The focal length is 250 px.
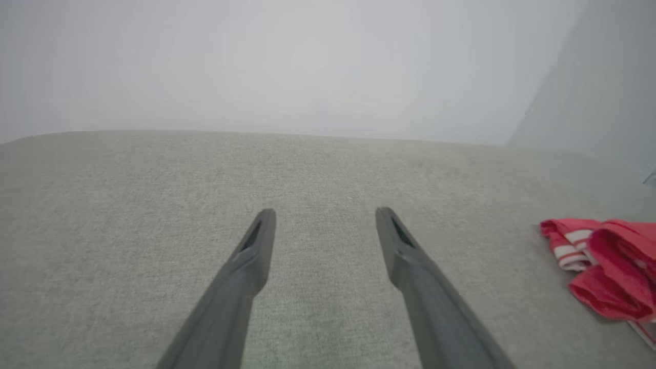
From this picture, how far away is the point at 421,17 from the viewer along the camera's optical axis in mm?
468

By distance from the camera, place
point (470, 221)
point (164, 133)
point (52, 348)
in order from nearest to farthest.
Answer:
1. point (52, 348)
2. point (470, 221)
3. point (164, 133)

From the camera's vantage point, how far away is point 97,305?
147 mm

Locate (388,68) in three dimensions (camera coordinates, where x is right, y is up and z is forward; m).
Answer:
(0.128, 0.218, 0.515)

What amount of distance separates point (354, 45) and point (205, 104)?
30.4 cm

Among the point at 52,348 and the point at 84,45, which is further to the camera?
the point at 84,45

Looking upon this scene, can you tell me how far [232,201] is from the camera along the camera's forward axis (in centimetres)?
23.1

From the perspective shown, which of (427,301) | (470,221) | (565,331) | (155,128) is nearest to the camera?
(427,301)

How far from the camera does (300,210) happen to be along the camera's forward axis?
230 mm

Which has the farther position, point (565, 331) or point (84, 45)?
point (84, 45)

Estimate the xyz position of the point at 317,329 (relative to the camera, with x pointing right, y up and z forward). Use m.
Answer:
(-0.005, -0.092, 0.150)

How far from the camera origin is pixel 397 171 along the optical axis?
0.995ft

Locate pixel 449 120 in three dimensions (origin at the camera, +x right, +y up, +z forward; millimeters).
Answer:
(302, 136, 618)

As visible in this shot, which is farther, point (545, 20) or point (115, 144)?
point (545, 20)

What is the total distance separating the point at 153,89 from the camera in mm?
449

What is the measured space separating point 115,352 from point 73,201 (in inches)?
6.15

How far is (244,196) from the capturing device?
23.9 centimetres

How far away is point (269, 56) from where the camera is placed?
1.504 ft

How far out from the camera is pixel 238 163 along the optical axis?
0.287 meters

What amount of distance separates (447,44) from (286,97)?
0.343 meters

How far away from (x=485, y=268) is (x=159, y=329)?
0.754ft

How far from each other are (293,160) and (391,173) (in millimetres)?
117

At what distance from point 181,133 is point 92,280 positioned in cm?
22.4
